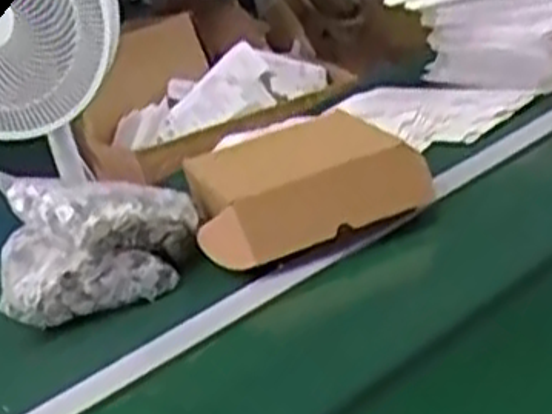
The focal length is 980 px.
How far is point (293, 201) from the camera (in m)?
1.02
